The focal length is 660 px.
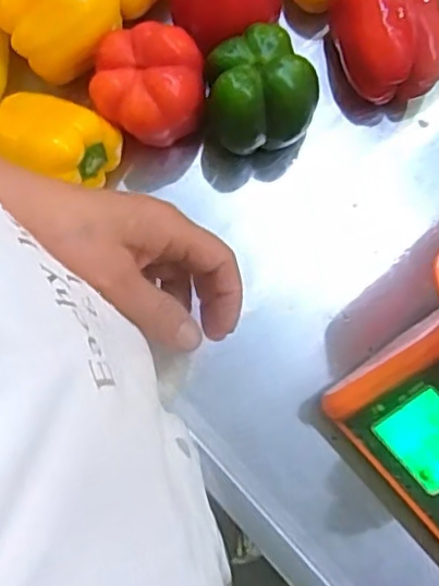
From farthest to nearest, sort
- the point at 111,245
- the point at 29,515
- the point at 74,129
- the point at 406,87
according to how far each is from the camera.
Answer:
the point at 406,87 > the point at 74,129 > the point at 111,245 > the point at 29,515

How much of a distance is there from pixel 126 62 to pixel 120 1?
0.055 m

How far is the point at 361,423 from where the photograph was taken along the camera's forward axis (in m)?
0.460

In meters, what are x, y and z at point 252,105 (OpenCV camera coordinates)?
(0.023, -0.130, 0.446)

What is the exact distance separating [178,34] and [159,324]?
226 mm

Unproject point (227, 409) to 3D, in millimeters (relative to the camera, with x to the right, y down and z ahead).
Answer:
(6, 84, 495)

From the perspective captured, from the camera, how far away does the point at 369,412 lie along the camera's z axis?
17.83 inches

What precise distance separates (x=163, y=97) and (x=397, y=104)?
0.624ft

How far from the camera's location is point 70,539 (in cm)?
18.5

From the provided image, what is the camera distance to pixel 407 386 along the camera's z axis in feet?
1.433

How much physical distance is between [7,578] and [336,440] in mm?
343

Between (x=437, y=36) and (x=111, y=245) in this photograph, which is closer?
(x=111, y=245)

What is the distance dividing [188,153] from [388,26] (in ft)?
0.592

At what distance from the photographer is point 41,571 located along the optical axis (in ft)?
0.577

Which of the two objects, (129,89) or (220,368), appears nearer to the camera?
(129,89)

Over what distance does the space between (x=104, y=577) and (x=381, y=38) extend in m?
0.405

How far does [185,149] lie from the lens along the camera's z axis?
52.5 centimetres

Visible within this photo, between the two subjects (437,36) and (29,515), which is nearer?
(29,515)

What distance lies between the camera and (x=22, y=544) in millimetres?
174

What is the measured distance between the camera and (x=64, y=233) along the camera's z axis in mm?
324

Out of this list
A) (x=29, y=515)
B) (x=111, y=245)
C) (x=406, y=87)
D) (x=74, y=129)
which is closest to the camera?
(x=29, y=515)

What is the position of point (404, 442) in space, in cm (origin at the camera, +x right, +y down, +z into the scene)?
(12.3, 9.8, 45.2)

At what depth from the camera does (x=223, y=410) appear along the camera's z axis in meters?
0.493
